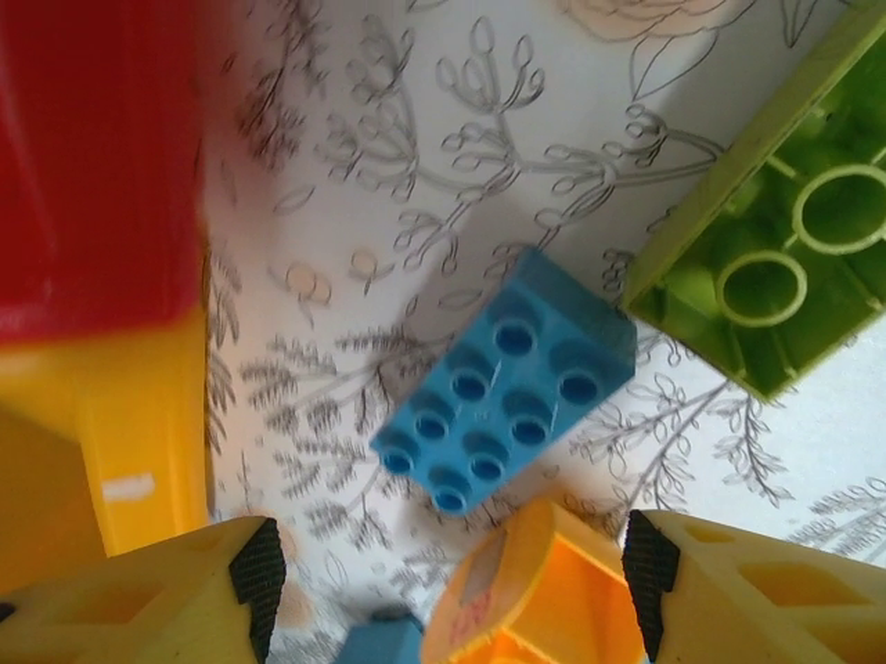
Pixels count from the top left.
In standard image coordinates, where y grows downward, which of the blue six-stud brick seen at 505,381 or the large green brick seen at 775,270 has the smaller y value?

the large green brick

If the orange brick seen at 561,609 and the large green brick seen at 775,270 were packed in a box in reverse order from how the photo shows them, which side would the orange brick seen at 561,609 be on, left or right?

right

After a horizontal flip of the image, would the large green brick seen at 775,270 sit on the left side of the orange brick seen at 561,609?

yes

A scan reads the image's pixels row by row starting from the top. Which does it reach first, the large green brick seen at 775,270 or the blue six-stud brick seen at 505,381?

the large green brick

